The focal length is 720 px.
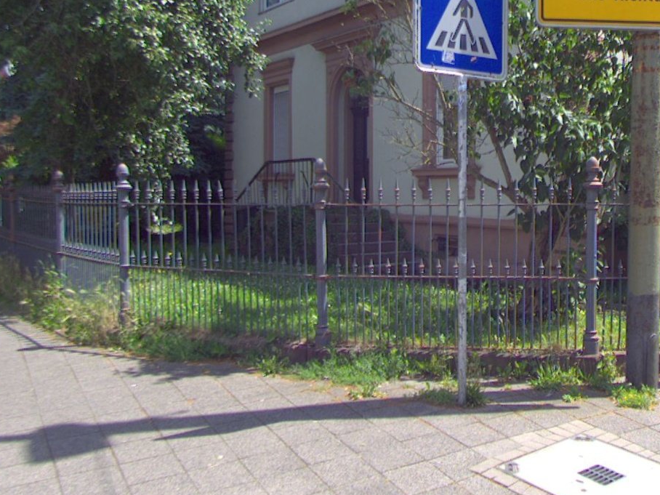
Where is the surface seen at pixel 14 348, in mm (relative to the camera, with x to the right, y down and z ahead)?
(-2841, 881, 7134)

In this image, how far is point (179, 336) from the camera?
21.9 ft

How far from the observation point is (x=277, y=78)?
1696 cm

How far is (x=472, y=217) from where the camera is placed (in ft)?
37.5

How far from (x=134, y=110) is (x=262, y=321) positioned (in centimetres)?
400

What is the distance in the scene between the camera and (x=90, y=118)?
36.2 ft

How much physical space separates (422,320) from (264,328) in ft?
4.83

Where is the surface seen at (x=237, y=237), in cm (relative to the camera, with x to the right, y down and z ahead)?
(-194, -22, 1597)

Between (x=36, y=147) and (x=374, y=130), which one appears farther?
(x=374, y=130)

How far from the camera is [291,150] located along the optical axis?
16.5 meters

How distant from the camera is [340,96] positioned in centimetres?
1518

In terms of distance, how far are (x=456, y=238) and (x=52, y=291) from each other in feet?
20.8

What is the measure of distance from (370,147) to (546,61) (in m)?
7.13

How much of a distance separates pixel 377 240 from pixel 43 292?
5.51m

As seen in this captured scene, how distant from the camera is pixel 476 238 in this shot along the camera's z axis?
37.6ft

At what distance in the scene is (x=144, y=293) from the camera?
849 cm

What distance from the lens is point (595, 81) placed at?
6.86 meters

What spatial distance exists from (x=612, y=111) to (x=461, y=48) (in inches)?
94.1

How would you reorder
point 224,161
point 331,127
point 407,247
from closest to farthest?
1. point 407,247
2. point 331,127
3. point 224,161

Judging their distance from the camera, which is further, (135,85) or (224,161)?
(224,161)

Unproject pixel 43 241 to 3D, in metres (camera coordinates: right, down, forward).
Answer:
(-3.54, -0.08, 9.70)

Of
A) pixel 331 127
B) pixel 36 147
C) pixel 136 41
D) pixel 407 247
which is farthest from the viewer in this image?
pixel 331 127

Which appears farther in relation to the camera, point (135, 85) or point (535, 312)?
point (135, 85)
